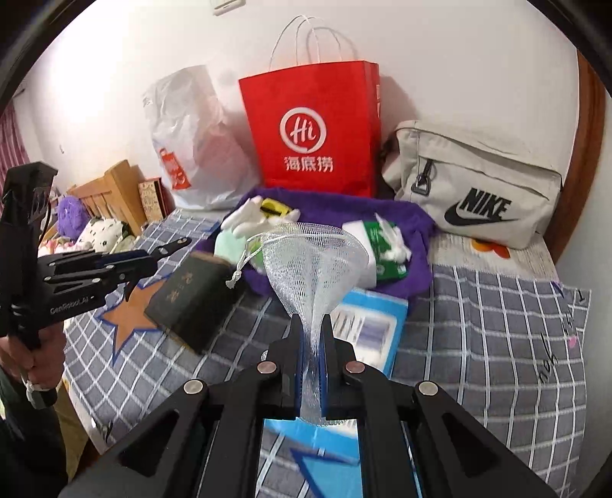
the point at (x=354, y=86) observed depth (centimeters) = 27.9
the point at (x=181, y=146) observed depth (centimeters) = 36.4
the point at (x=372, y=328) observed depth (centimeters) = 20.4
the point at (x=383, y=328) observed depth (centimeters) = 20.3
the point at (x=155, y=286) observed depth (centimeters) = 35.6
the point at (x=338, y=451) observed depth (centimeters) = 13.5
